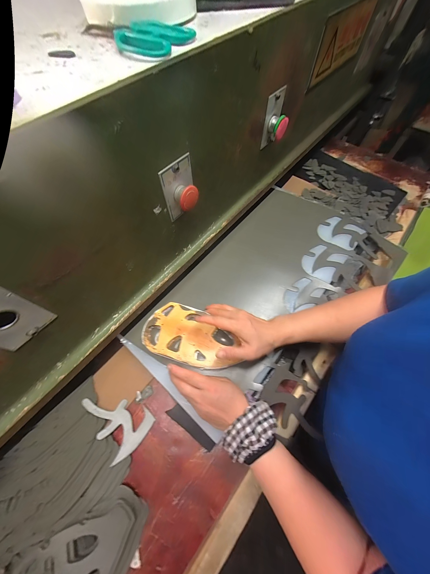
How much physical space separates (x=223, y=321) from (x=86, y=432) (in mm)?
310

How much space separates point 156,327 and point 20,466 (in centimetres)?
29.9

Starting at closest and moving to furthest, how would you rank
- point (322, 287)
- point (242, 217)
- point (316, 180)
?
point (322, 287), point (242, 217), point (316, 180)

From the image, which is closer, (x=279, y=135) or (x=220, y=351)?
(x=220, y=351)

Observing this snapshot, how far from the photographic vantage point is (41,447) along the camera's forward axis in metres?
0.345

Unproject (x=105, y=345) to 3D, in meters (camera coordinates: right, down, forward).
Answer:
(-0.197, 0.104, 0.368)

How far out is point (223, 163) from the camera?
38.0cm

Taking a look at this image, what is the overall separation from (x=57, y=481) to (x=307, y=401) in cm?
43.6

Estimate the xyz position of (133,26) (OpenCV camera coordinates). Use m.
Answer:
(-0.094, -0.298, 0.234)

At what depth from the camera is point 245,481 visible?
331 mm

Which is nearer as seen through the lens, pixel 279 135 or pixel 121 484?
pixel 121 484

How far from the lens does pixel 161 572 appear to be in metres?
0.305

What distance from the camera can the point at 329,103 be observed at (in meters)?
0.675

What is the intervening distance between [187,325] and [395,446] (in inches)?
12.48

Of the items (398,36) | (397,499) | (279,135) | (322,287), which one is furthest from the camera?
(398,36)

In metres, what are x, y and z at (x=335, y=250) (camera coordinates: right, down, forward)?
(0.297, -0.089, 0.503)

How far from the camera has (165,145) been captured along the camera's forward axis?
26.5cm

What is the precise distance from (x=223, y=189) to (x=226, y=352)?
0.328 m

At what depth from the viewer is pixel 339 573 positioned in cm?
22.4

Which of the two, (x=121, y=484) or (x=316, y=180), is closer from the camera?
(x=121, y=484)

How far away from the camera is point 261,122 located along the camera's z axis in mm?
395

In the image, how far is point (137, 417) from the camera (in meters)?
0.391

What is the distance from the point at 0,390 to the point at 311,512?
44.1 cm
